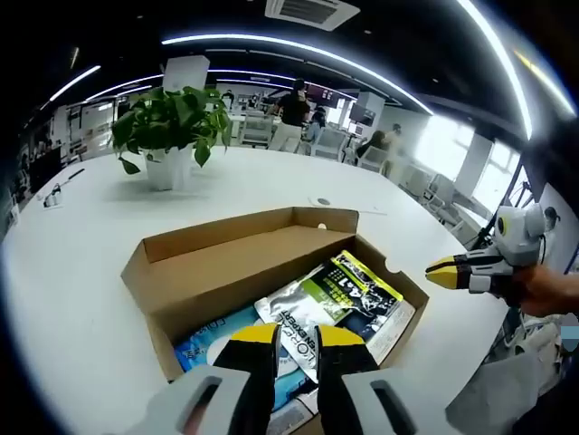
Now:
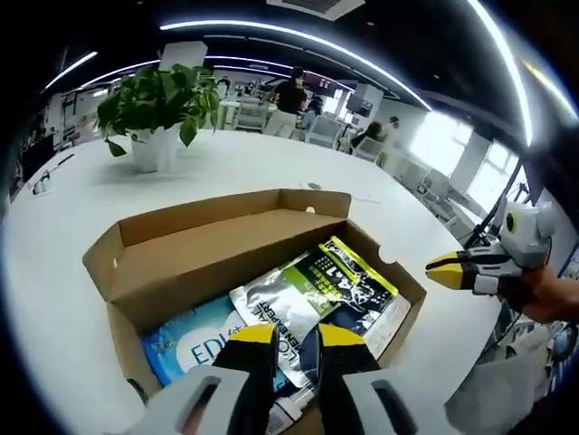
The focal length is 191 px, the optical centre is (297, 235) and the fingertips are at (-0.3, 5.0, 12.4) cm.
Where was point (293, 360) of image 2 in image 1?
[312, 360]
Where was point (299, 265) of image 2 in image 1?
[315, 278]
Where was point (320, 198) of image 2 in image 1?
[330, 215]
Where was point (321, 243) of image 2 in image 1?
[333, 257]
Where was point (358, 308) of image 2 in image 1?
[368, 314]
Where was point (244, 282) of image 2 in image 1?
[267, 293]
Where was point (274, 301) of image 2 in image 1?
[294, 309]
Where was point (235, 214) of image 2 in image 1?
[252, 232]
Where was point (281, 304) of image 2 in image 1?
[301, 313]
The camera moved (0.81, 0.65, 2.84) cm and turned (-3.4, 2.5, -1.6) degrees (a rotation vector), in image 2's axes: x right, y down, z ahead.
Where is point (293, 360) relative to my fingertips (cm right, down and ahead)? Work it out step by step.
In image 1: (312, 360)
Lens distortion: too large to triangulate
Estimated depth ≈ 14.6 cm
Right of the camera ≈ -0.4 cm
Down from the camera ≈ 11.2 cm
Offset = (right, down, depth) - fingertips = (-0.4, 11.2, 14.6) - (-0.3, 5.0, 12.4) = (-0.1, 6.2, 2.2) cm
Between the fingers? no
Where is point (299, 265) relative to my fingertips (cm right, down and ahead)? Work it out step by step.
In image 1: (315, 278)
Lens distortion: small
Corrected for the turn = (315, 278) rotated by (3.4, -2.5, 1.6) degrees = (305, 266)
Shift in x = 305 - 299 = 6 px, too small to triangulate
Estimated depth ≈ 21.9 cm
Right of the camera = (x - centre x) · depth / focal length = (299 - 297) · 21.9 / 191 = 0.2 cm
Down from the camera = (y - centre y) · depth / focal length = (265 - 235) · 21.9 / 191 = 3.4 cm
Offset = (right, down, depth) - fingertips = (0.2, 3.4, 21.9) - (-0.3, 5.0, 12.4) = (0.5, -1.6, 9.5) cm
Between the fingers? no
